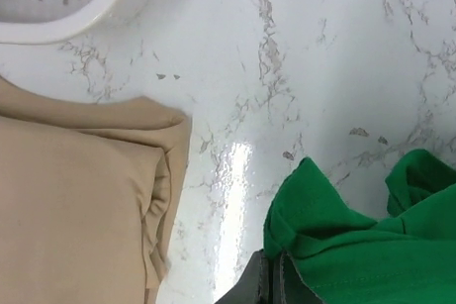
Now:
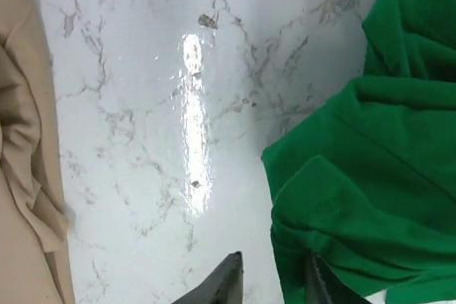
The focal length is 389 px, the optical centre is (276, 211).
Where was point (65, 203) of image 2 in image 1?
[167, 256]
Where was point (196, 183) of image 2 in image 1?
hidden
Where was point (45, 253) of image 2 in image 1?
[146, 289]
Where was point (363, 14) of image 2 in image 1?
[387, 164]
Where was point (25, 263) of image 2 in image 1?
[130, 294]
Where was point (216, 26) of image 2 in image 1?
[293, 159]
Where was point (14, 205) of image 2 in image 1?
[141, 251]
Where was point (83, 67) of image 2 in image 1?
[205, 171]
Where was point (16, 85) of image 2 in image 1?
[164, 177]
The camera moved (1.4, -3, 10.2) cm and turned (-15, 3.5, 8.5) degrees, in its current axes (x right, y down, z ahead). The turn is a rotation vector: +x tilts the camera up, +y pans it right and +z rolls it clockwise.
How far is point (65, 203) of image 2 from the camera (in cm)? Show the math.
Match in image 1: (167, 256)
Lens distortion: small
Without the rotation = (167, 256) rotated by (15, -3.5, -8.5) degrees = (141, 172)
Shift in x = 141 - 65 = 76 px
Pixels from centre = 141 - 276 = -135 px
Depth = (focal length * move right - pixels from centre * move ahead) / shift = (389 * 1.4 - (-135) * 10.2) / 76 = (544.6 - (-1377)) / 76 = 1921.6 / 76 = 25.3 cm
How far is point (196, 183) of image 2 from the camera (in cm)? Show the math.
Match in image 1: hidden, so can't triangulate
Estimated depth: about 24.5 cm
